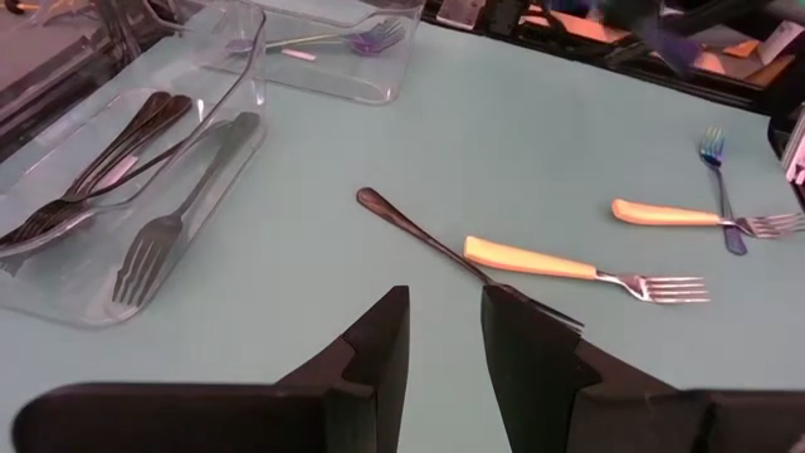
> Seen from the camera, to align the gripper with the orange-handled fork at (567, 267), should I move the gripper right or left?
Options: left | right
right
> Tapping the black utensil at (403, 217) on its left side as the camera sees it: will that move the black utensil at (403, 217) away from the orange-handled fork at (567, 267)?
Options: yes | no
no
